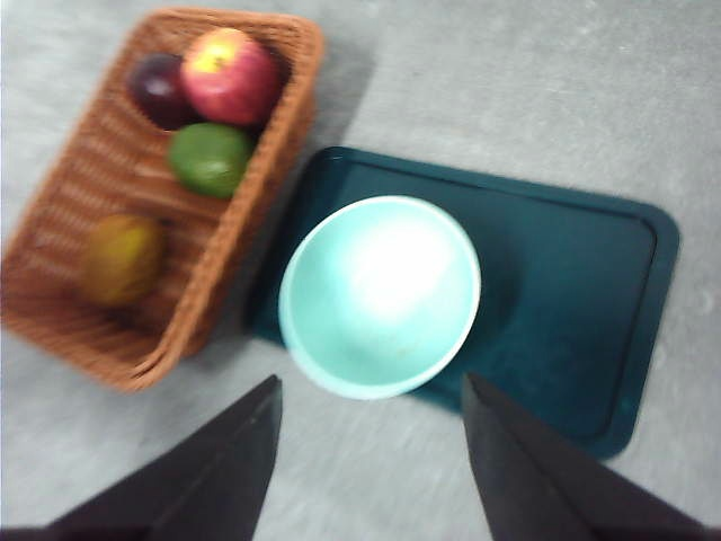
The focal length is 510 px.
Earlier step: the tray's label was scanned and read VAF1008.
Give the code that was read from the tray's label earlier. VAF1008
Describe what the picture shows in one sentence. A gripper is over a grey surface with a mint-coloured bowl on a dark teal tray, next to a brown woven basket holding several fruit-like items.
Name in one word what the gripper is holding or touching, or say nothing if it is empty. Nothing
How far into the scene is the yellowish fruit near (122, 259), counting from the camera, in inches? 14.4 in
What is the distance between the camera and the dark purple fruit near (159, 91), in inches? 15.3 in
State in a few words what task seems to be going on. Picking up or placing the bowl
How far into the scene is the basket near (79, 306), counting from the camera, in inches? 16.5 in
